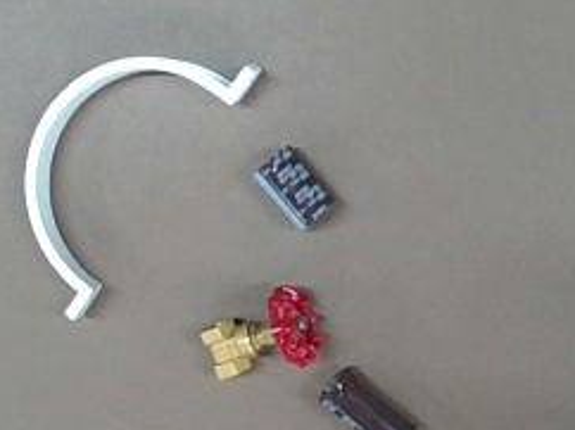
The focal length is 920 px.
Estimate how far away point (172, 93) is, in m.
0.588
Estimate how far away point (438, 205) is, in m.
0.586
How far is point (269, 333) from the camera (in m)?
0.590
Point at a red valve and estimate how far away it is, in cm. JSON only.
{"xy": [288, 321], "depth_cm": 56.3}
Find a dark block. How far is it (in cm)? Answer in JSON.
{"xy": [298, 186], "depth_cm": 56.7}
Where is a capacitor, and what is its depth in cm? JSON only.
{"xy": [369, 412], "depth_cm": 59.0}
